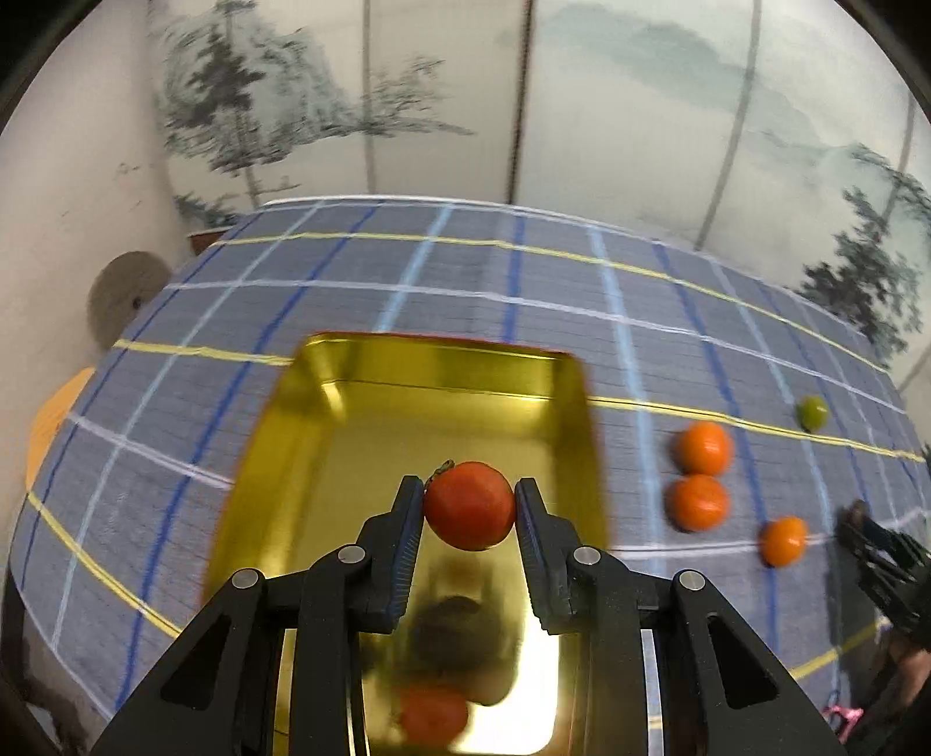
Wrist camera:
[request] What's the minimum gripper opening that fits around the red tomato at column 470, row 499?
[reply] 1.1 inches.
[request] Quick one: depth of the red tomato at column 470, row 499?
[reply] 4.3 inches.
